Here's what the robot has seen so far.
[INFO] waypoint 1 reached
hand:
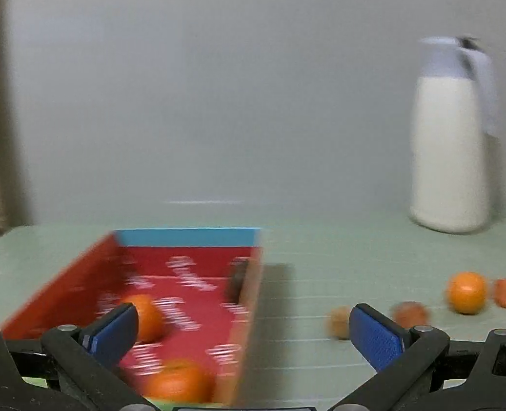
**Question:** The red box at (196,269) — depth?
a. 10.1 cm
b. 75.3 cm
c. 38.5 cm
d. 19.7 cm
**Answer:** c. 38.5 cm

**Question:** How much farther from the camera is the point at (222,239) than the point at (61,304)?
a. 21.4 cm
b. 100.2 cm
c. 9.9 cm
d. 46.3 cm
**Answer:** c. 9.9 cm

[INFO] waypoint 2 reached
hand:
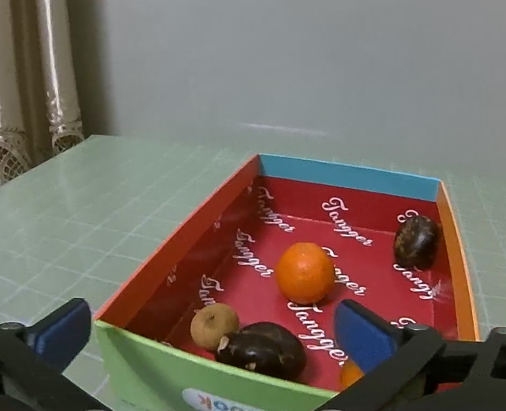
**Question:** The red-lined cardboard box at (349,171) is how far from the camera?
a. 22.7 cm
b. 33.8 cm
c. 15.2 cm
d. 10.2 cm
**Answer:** b. 33.8 cm

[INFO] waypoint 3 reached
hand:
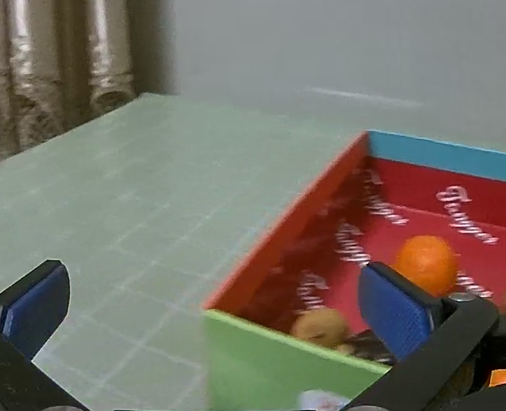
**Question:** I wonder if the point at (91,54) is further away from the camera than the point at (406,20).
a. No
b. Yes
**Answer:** b. Yes

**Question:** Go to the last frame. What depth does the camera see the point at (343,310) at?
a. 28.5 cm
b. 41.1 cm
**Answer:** a. 28.5 cm

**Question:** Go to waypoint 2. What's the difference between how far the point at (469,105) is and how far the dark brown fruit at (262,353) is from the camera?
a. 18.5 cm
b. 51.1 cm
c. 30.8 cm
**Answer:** c. 30.8 cm

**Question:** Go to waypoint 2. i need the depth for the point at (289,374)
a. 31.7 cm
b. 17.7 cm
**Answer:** b. 17.7 cm

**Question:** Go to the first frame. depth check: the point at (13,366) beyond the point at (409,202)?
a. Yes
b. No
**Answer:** b. No

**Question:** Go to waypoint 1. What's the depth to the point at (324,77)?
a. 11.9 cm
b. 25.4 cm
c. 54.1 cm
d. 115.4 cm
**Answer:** c. 54.1 cm

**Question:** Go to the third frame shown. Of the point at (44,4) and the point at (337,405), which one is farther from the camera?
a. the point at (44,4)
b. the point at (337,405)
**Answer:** a. the point at (44,4)

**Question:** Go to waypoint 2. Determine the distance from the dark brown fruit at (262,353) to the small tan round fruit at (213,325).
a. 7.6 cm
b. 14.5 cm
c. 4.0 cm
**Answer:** c. 4.0 cm

